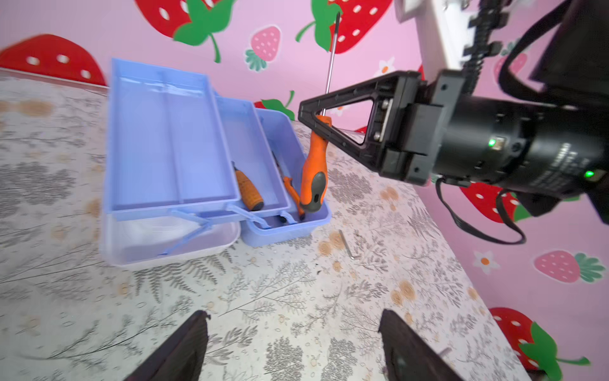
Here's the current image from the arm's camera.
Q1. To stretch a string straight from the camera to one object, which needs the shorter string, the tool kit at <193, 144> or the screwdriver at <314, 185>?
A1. The screwdriver

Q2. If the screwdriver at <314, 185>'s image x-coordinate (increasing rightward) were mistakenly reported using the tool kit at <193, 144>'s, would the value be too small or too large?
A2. Too small

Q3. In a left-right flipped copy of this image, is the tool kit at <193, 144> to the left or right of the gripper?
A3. Right

